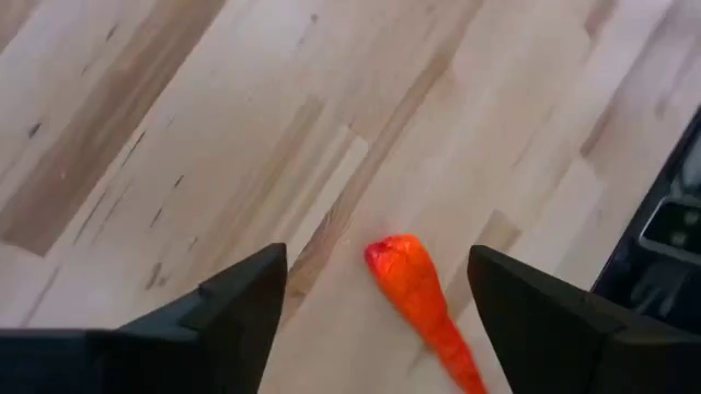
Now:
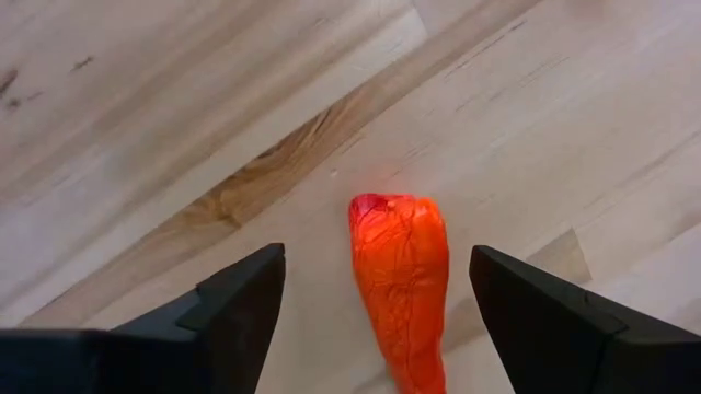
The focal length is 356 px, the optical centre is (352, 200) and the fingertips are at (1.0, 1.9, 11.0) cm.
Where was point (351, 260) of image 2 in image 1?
[379, 290]
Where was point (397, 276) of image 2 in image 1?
[408, 284]
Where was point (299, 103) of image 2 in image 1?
[316, 209]
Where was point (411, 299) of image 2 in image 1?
[421, 293]
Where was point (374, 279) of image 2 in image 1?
[398, 293]
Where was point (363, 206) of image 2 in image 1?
[373, 252]
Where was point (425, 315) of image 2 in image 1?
[434, 299]
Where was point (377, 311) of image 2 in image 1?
[407, 309]
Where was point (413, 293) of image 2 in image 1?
[421, 290]
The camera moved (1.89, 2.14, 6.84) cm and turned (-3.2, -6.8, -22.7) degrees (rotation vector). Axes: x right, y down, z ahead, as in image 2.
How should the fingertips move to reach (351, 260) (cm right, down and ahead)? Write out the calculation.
In image 1: (379, 290)
Lens distortion: small
Without the rotation = (379, 290) rotated by (3.2, 6.8, 22.7) degrees = (387, 282)
Shift in x = 387 - 351 = 36 px
Pixels from centre = 387 - 352 = 35 px
Depth = (focal length · move right - pixels from centre · move ahead) / shift = (356 · 1.89 - 35 · 6.84) / 36 = (672.84 - 239.4) / 36 = 433.44 / 36 = 12.0 cm
Right of the camera = (x - centre x) · depth / focal length = (351 - 352) · 12.0 / 356 = 0.0 cm
Down from the camera = (y - centre y) · depth / focal length = (260 - 200) · 12.0 / 356 = 2.0 cm
Offset = (right, down, depth) - fingertips = (0.0, 2.0, 12.0) - (1.0, 1.9, 11.0) = (-1.0, 0.1, 1.0) cm
Is that point where the fingertips would close? maybe
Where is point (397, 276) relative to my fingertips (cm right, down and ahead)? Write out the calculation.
In image 1: (408, 284)
Lens distortion: small
Without the rotation = (408, 284) rotated by (3.2, 6.8, 22.7) degrees = (417, 289)
Shift in x = 417 - 397 = 20 px
Pixels from centre = 417 - 352 = 65 px
Depth = (focal length · move right - pixels from centre · move ahead) / shift = (356 · 1.89 - 65 · 6.84) / 20 = (672.84 - 444.6) / 20 = 228.24 / 20 = 11.4 cm
Right of the camera = (x - centre x) · depth / focal length = (397 - 352) · 11.4 / 356 = 1.4 cm
Down from the camera = (y - centre y) · depth / focal length = (276 - 200) · 11.4 / 356 = 2.4 cm
Offset = (right, down, depth) - fingertips = (1.4, 2.4, 11.4) - (1.0, 1.9, 11.0) = (0.4, 0.5, 0.4) cm
Is that point where the fingertips would close? yes
